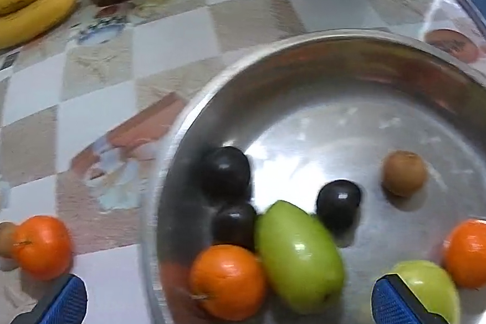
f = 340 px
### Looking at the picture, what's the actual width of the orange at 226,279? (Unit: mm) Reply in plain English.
Probably around 36 mm.

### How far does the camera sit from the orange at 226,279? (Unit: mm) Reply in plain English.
I'd say 145 mm.

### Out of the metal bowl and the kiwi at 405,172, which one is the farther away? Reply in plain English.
The farther one is the metal bowl.

